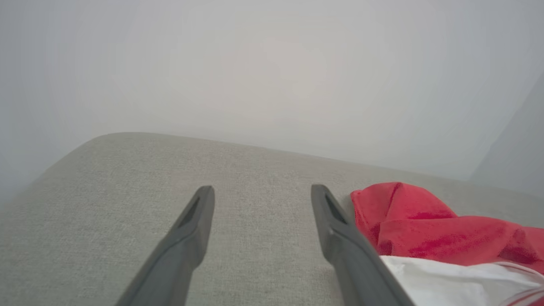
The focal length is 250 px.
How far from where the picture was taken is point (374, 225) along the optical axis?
0.904 feet

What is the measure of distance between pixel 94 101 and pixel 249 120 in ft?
1.258

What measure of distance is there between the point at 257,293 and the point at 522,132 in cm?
91.8

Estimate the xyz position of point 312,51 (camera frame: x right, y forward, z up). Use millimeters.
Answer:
(89, 552, 228)

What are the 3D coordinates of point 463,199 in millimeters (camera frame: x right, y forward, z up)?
(306, 396, -74)

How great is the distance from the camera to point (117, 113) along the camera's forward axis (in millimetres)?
603

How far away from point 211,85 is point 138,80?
0.560ft

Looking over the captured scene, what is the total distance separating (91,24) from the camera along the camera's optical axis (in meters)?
0.498

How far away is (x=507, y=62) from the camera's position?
0.589 meters

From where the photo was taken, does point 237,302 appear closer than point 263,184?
Yes

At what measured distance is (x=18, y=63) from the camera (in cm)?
52.7

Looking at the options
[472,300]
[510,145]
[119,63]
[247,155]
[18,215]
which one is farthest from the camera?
[510,145]

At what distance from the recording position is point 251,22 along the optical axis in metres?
0.514

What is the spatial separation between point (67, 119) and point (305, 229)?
670mm

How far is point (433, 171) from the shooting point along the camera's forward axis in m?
0.746

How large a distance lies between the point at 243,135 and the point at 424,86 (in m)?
0.469

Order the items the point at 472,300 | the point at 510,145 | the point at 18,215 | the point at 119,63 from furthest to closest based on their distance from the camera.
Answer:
the point at 510,145, the point at 119,63, the point at 18,215, the point at 472,300

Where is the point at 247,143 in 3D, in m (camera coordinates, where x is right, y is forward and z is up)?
(-0.067, 0.662, 0.024)

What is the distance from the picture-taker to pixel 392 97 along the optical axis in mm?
621

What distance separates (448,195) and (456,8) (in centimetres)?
41.4

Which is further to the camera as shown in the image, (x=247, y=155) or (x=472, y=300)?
(x=247, y=155)

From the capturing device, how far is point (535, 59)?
0.588 m

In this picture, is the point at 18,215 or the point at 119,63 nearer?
the point at 18,215
